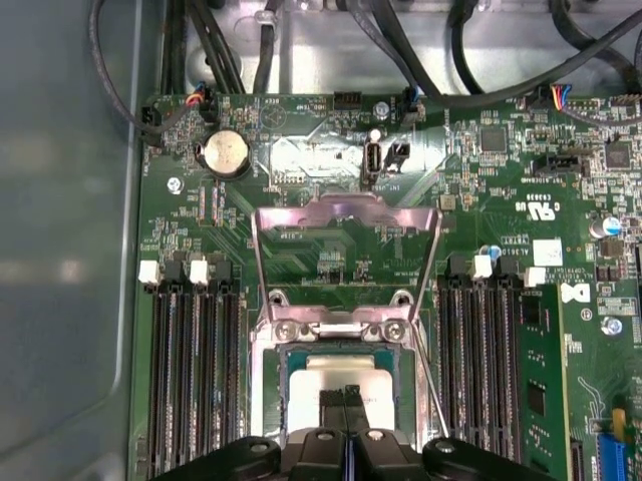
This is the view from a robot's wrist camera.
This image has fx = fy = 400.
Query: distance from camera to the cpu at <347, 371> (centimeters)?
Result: About 16.5 cm
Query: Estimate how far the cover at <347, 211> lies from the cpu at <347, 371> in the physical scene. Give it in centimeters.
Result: About 6.8 cm
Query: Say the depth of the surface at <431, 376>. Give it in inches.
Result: About 6.7 in
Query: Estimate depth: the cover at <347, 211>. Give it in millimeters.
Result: About 178 mm
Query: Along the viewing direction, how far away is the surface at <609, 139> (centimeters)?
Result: About 18.4 cm
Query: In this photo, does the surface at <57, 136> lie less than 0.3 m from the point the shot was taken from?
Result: Yes
